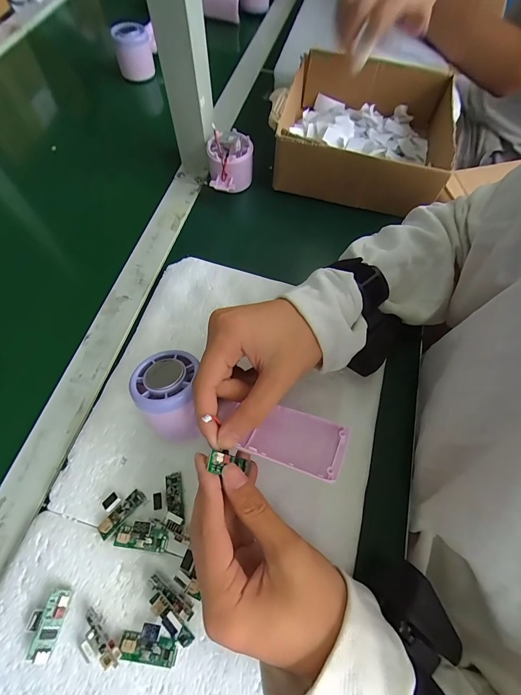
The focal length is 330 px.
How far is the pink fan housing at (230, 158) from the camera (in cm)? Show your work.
Opposite edges: (234, 129), (234, 193)
Real span: about 8.1 cm
Span in pixels = 193 - 129 = 64 px
Distance from the camera = focal length * real span / span in pixels = 330 * 8.1 / 64 = 41.8 cm
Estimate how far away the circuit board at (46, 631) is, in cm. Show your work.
Opposite edges: (62, 588), (33, 663)
Real span: about 5.6 cm
Span in pixels = sqrt((62 - 33)^2 + (663 - 588)^2) = 80 px
Distance from the camera = focal length * real span / span in pixels = 330 * 5.6 / 80 = 23.1 cm
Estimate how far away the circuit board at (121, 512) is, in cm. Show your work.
Opposite edges: (142, 492), (100, 536)
Real span: about 4.8 cm
Span in pixels = sqrt((142 - 100)^2 + (536 - 492)^2) = 61 px
Distance from the camera = focal length * real span / span in pixels = 330 * 4.8 / 61 = 26.0 cm
